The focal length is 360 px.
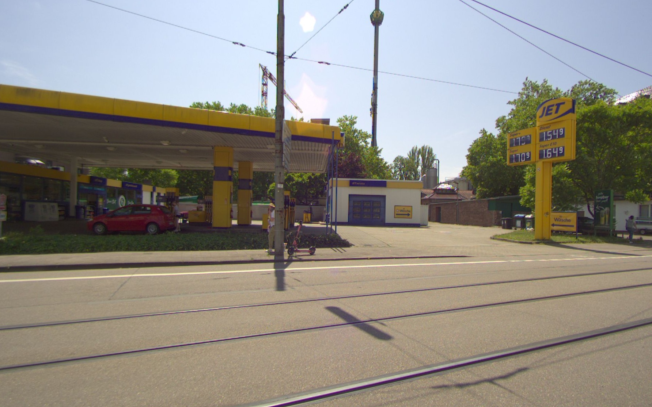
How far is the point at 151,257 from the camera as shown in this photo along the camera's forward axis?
10.3 meters

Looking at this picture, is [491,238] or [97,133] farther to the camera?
[491,238]

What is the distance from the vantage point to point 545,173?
839 inches

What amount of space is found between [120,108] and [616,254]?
2125 centimetres

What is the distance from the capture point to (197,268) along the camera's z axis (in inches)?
357

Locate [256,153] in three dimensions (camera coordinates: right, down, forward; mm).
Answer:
(-4660, -3235, 24165)

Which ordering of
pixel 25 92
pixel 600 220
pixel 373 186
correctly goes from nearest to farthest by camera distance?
pixel 25 92 → pixel 600 220 → pixel 373 186

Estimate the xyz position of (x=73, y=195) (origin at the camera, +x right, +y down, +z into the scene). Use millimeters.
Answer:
(-18841, -546, 27035)

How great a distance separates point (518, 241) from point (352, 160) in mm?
31701

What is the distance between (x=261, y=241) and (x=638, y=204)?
38262mm

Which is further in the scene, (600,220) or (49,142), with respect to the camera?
(600,220)

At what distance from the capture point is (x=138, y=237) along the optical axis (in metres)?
12.9

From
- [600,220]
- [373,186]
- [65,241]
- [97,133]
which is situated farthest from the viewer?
[373,186]

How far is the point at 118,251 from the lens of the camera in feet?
37.4

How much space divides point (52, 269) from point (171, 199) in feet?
36.6

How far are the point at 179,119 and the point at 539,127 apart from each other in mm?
19804

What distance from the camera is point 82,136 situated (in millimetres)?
19725

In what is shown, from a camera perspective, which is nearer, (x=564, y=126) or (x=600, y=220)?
(x=564, y=126)

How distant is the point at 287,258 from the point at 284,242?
2125mm

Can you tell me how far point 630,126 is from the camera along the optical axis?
25.4 metres

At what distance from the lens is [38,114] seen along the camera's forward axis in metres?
15.2

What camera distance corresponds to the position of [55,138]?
20.4 m

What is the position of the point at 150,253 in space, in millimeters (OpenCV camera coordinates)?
(-5478, 1491, 11269)
